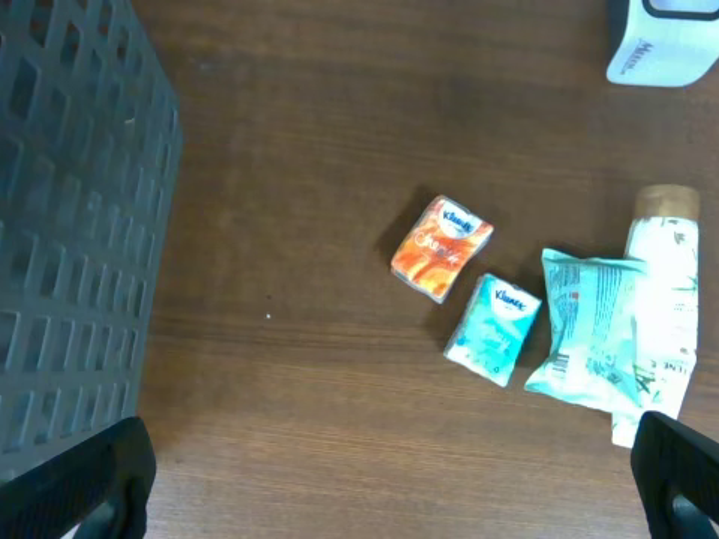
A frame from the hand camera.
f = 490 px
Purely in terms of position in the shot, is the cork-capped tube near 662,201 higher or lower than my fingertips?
higher
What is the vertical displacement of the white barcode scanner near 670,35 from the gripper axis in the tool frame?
up 7.2 cm
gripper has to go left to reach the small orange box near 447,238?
no
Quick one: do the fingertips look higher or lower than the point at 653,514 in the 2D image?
higher
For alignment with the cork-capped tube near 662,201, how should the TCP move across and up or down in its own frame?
right 21.3 cm, down 4.9 cm
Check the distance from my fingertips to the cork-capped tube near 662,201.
about 37.4 cm
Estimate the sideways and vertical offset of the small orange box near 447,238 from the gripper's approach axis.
right 4.0 cm, down 7.9 cm
